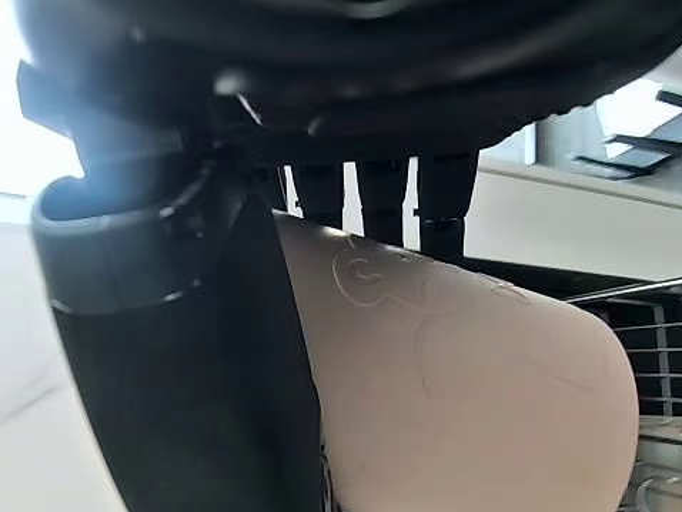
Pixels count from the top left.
How far off is the point at <308, 317> from whoever took this picture?
8.8 centimetres.

Estimate the distance from the camera to the point at <341, 455>.
8.7 centimetres.

What is the depth value of the point at <321, 457>?
7.8 centimetres.

